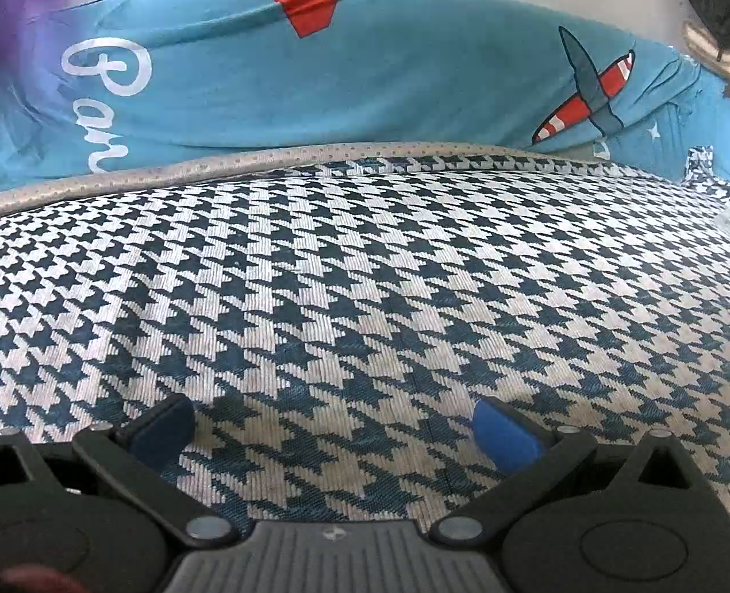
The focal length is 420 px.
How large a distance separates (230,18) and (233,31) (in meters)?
0.01

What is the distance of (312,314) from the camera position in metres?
0.19

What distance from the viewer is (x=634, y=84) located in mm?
394

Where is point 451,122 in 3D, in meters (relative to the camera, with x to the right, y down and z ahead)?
(0.080, -0.157, 0.364)

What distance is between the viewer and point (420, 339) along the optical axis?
18.4 centimetres

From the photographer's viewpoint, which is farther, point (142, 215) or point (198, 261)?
point (142, 215)

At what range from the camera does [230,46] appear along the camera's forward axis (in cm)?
29.2

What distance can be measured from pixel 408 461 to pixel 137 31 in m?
0.36

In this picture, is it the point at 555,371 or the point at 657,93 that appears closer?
the point at 555,371

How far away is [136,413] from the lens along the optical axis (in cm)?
14.1

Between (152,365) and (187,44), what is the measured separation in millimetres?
267

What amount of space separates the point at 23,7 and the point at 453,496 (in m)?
0.53

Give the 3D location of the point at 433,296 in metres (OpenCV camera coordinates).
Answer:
(0.033, 0.000, 0.206)

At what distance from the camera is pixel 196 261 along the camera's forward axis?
21.6 cm

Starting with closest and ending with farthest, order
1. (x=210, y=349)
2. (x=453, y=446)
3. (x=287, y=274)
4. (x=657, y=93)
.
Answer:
(x=453, y=446), (x=210, y=349), (x=287, y=274), (x=657, y=93)

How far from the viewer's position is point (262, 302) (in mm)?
195

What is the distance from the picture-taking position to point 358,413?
0.493 feet

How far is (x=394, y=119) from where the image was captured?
0.35 meters

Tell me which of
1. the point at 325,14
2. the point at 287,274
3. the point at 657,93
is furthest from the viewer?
the point at 657,93

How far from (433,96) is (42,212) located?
13.48 inches

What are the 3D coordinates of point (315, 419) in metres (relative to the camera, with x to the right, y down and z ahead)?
(-0.017, 0.044, 0.148)

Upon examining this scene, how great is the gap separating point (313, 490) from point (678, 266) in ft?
0.91

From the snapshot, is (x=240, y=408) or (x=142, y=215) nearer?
(x=240, y=408)
